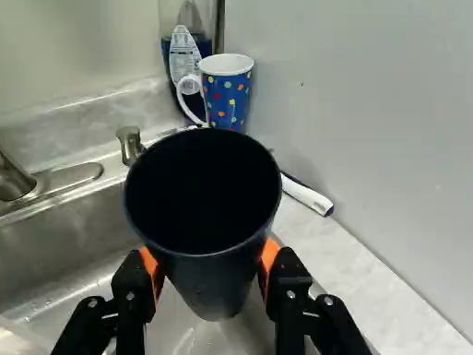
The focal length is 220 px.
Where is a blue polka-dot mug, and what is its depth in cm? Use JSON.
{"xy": [223, 79], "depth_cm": 32.6}
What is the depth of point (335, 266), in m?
0.274
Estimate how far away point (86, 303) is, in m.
0.119
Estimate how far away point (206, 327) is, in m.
0.411
